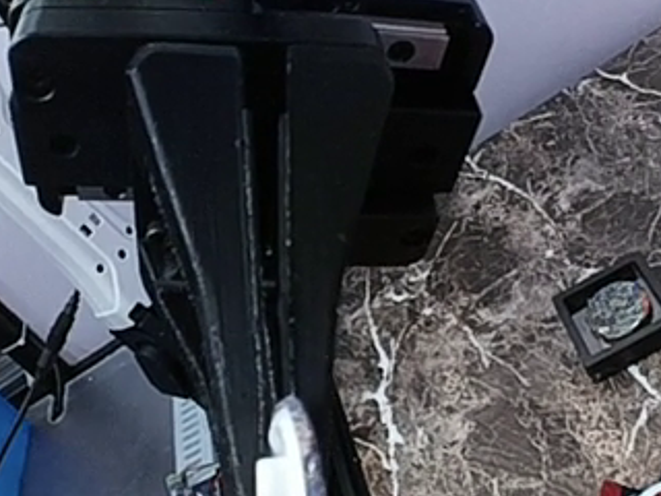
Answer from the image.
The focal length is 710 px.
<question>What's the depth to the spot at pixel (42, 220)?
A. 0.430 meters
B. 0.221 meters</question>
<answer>A</answer>
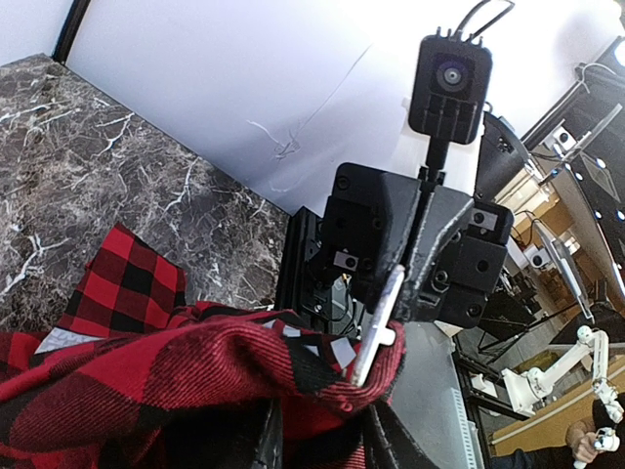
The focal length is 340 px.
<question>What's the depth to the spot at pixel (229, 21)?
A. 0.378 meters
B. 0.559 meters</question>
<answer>B</answer>
